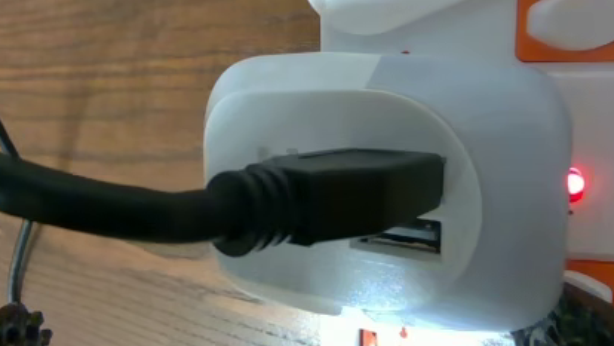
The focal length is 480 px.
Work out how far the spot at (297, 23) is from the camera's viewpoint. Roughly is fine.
The camera is 15 centimetres from the spot at (297, 23).
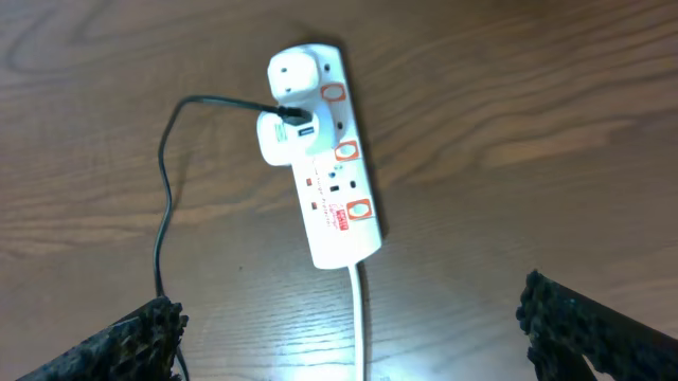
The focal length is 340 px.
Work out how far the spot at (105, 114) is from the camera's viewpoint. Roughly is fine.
The camera is 40 centimetres from the spot at (105, 114).
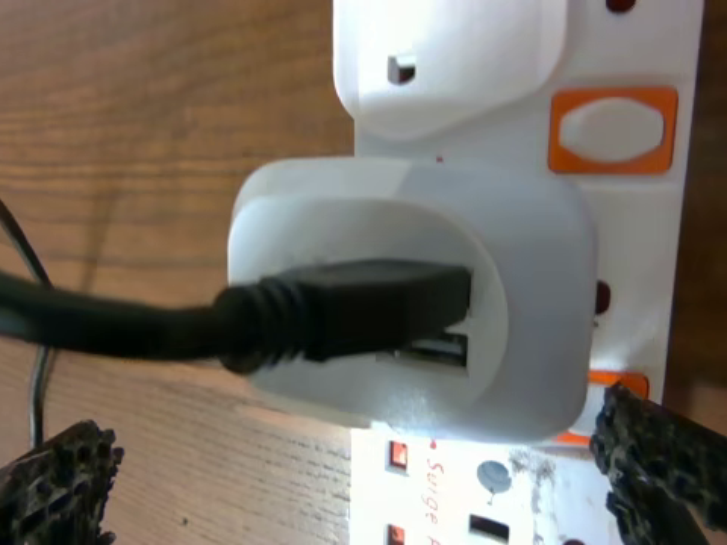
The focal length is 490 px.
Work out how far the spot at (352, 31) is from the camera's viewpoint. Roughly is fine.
The camera is 11 centimetres from the spot at (352, 31).
